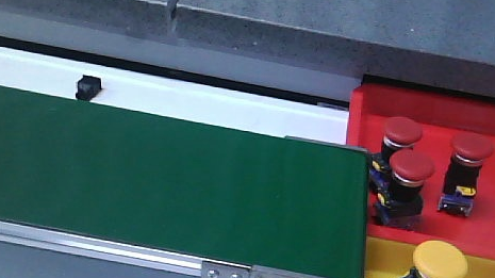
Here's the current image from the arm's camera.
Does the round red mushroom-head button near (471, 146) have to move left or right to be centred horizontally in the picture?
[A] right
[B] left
[B]
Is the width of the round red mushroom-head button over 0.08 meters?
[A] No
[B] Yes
[A]
